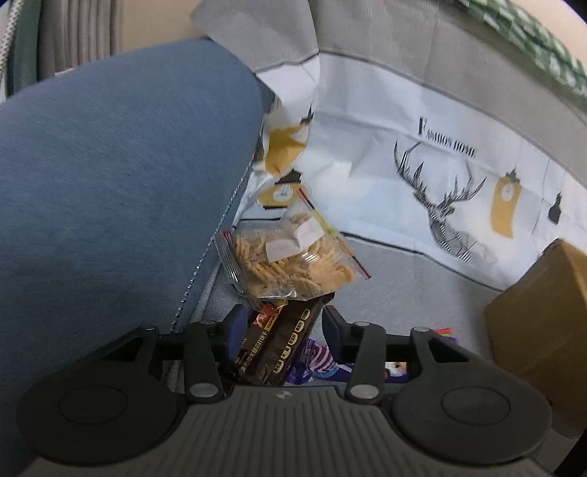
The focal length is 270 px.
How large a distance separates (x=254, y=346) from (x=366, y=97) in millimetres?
344

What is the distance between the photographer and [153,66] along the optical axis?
154 mm

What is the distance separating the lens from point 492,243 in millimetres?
351

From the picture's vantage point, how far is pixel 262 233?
20.2cm

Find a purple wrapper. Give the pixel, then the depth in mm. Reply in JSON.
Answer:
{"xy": [316, 363], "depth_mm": 178}

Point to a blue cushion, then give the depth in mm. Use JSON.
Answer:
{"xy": [110, 184], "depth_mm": 93}

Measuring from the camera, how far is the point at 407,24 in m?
0.272

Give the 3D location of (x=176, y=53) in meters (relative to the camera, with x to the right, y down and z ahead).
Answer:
(-0.102, -0.180, 0.194)

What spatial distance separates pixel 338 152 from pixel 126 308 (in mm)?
360

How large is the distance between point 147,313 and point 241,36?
327 mm

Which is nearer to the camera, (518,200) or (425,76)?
(425,76)

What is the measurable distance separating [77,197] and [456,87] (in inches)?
18.75

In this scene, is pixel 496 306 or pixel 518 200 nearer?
pixel 496 306

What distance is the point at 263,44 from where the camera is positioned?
0.264m

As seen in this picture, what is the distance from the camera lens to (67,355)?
0.205 ft

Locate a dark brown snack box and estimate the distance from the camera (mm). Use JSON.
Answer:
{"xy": [279, 345], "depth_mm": 188}

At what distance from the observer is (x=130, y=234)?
101 millimetres

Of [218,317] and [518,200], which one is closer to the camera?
[218,317]

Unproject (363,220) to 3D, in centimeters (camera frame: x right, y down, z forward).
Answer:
(9.0, -2.9, 30.8)

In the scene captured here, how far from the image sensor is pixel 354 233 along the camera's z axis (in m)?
0.289
